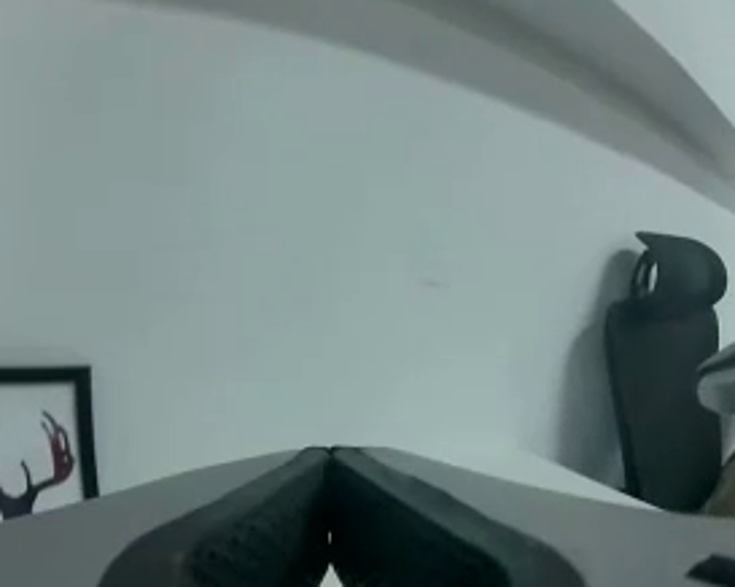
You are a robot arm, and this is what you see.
The depth at point <125, 39> is 318 millimetres.
From the camera's viewpoint, the farther of point <604, 270> and point <68, 416> is point <604, 270>.
Judging by eye, point <480, 17> is 561 millimetres from the camera.
Of the two, point <44, 467> and point <617, 529>, the one nearest the camera is point <617, 529>.
The camera sees point <588, 254> at a depth of 754 millimetres.
